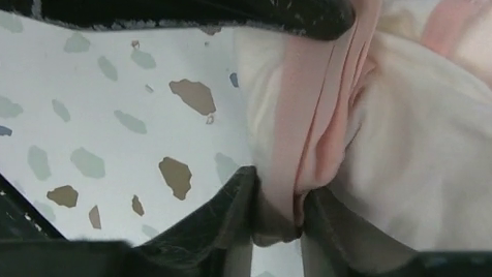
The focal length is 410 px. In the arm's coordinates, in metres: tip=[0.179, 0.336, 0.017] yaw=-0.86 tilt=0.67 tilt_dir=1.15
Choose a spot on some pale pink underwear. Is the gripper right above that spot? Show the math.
Pale pink underwear: at (325, 73)
Spot straight below the gripper: (275, 175)
Offset right in the picture ≈ 0.021 m
Offset up in the picture ≈ 0.040 m
Picture right, in the arm's axes = (cos(yaw), sin(yaw)) = (cos(-0.86), sin(-0.86)) = (0.652, -0.758)
Picture up, in the arm's axes = (-sin(yaw), cos(yaw)) = (0.758, 0.652)
Move = offset right · picture right + offset up · picture up = 0.021 · (0.652, -0.758) + 0.040 · (0.758, 0.652) = (0.044, 0.010) m
Target = tip + move = (0.179, 0.336) + (0.044, 0.010) = (0.223, 0.346) m
Length of the move = √(0.044² + 0.010²) = 0.045 m
Lined up (within 0.02 m)? 0.045 ≥ 0.02, so no
